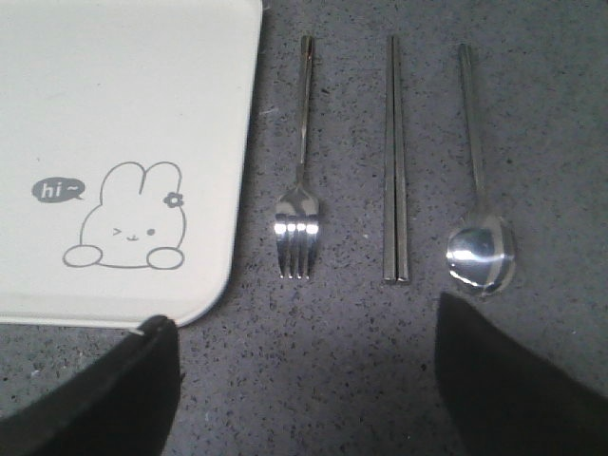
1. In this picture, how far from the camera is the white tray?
0.31 m
